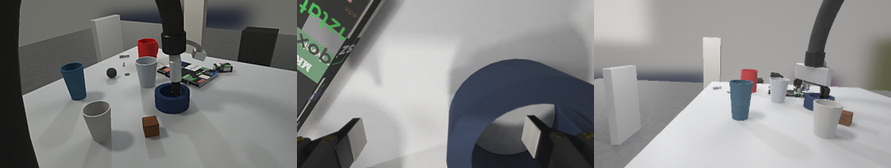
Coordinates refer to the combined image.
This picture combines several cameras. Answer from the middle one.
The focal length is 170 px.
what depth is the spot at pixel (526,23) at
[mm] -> Roughly 120 mm from the viewpoint.
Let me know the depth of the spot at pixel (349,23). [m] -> It's roughly 0.110 m from the lens.
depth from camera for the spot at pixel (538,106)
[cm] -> Depth: 14.1 cm.
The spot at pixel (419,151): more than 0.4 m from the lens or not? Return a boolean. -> false
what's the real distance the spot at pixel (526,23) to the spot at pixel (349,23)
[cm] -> Approximately 12.3 cm.
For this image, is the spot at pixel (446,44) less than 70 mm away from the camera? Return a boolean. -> false
